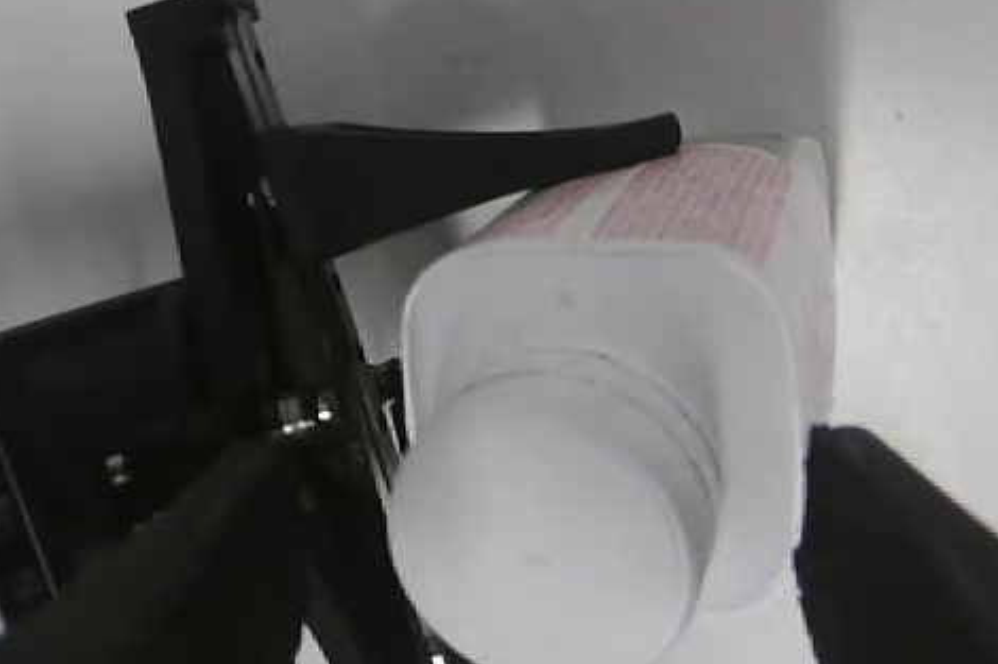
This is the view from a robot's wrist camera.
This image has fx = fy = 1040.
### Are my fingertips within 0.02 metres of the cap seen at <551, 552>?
yes

